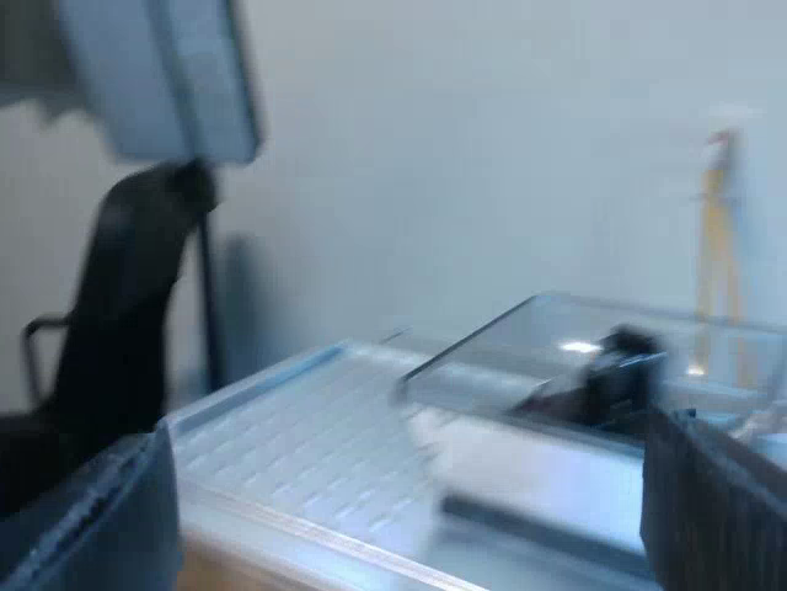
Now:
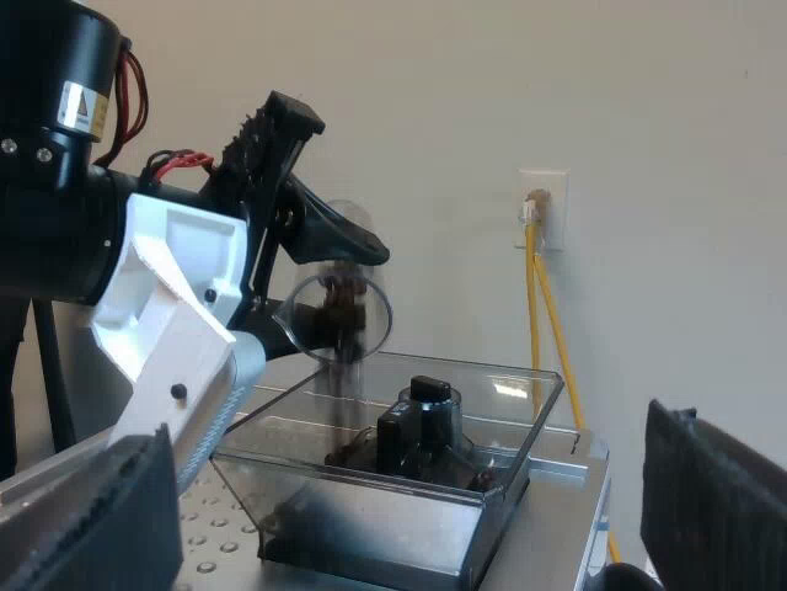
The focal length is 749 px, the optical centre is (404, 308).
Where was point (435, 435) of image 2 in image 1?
[645, 392]
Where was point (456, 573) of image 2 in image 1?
hidden
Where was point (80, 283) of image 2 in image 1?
moved
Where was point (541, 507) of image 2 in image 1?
hidden
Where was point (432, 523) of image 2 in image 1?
hidden
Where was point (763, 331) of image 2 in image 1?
out of view
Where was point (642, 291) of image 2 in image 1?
out of view
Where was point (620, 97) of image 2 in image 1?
out of view
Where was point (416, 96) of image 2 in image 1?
[584, 28]
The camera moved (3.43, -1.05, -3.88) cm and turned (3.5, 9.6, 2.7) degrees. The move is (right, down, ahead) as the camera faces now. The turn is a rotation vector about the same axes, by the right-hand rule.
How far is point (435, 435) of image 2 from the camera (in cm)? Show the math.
Match in image 1: (645, 392)
Lens distortion: small
With the camera's turn undone = (645, 392) rotated by (-3.5, -9.6, -2.7) degrees = (518, 426)
Disparity in x = 518 - 435 = 83 px
Pixels from centre = 518 - 404 = 114 px
Depth = (focal length · move right - pixels from centre · move ahead) / disparity = (749 · 3.43 - 114 · (-3.88)) / 83 = (2569.07 - (-442.32)) / 83 = 3011.39 / 83 = 36.3 cm
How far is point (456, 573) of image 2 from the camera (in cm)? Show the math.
Match in image 1: hidden, so can't triangulate
Estimated depth ≈ 30.7 cm
